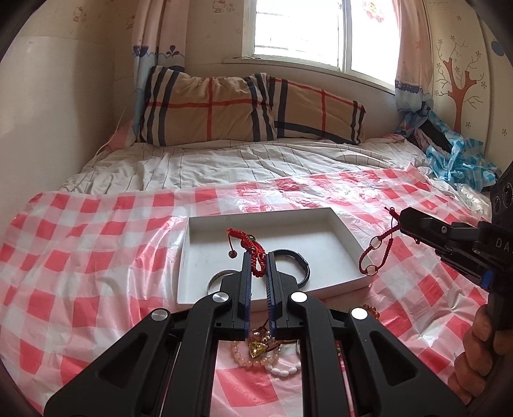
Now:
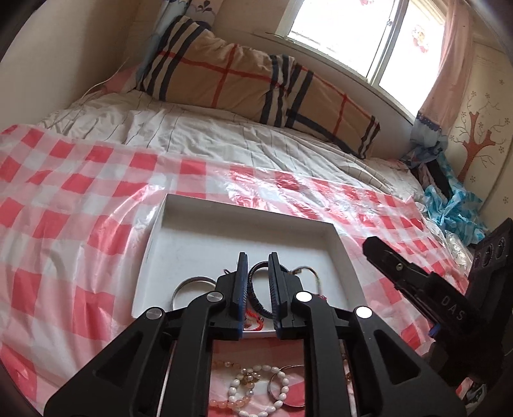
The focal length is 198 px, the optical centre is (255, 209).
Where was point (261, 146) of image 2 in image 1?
[259, 162]
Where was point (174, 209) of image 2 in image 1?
[197, 229]
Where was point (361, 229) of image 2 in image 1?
[363, 206]
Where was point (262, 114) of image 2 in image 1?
[254, 133]
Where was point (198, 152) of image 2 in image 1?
[207, 181]
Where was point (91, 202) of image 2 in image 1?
[129, 238]
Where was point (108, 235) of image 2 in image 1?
[150, 258]
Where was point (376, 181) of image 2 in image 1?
[373, 160]
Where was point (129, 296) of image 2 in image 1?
[173, 296]
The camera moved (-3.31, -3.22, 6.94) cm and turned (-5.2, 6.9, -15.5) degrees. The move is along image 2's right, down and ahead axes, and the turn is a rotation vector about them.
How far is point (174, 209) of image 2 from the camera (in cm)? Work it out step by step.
In image 1: (197, 229)
Lens distortion: small
Corrected for the turn = (197, 229) rotated by (5.2, -6.9, 15.5) degrees = (169, 191)
Parallax in y = 191 - 209 = -18 px
Pixels from centre = 191 - 209 = -18 px
Depth = (focal length * move down - pixels from centre * move ahead) / parallax = (198 * (-3.22) - (-18) * 6.94) / (-18) = (-637.56 - (-124.92)) / (-18) = -512.64 / (-18) = 28.5 cm
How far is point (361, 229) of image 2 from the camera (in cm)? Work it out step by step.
In image 1: (363, 206)
Lens distortion: too large to triangulate
Estimated depth ≈ 43.0 cm
